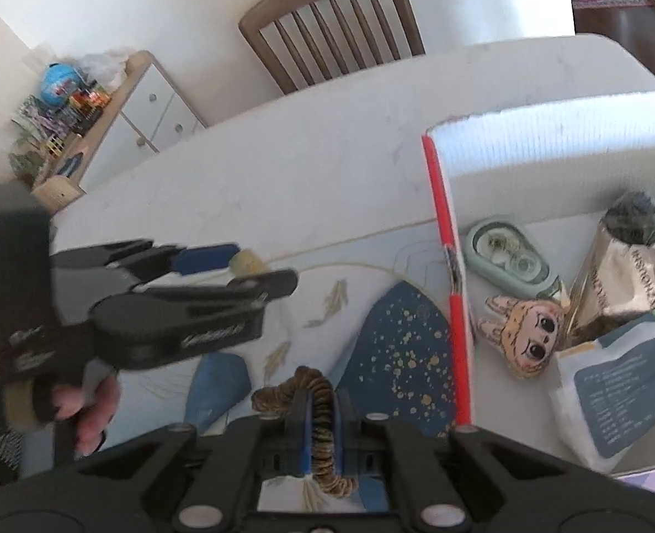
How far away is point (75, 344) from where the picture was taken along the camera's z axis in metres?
0.16

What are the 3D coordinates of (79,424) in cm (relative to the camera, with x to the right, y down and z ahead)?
(-14.3, 8.8, 19.3)

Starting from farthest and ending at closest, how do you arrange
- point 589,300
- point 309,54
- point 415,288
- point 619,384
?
point 309,54 → point 415,288 → point 589,300 → point 619,384

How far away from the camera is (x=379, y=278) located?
1.109ft

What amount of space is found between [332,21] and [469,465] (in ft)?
3.92

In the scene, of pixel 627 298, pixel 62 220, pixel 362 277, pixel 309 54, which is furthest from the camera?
pixel 309 54

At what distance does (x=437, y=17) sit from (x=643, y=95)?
1061 mm

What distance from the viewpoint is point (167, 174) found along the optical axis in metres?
0.60

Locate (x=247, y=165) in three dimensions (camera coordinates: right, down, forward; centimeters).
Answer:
(-10.3, -13.1, 51.4)

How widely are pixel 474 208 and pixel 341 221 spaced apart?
0.451 ft

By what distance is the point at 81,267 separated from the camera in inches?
8.35

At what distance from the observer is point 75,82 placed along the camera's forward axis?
1006 mm

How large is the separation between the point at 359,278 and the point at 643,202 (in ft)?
0.80

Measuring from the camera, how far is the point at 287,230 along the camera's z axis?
415 mm

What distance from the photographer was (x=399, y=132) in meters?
0.43

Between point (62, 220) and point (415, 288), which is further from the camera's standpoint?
point (62, 220)

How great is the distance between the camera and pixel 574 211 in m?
0.28

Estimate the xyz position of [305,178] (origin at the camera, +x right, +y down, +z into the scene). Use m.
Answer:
(-0.024, -0.098, 0.450)

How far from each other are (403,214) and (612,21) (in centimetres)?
233.7

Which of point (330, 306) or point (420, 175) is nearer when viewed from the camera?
point (330, 306)

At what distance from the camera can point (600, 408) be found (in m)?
0.17

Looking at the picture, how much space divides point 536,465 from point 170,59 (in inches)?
54.56

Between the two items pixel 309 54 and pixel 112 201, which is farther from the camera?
pixel 309 54
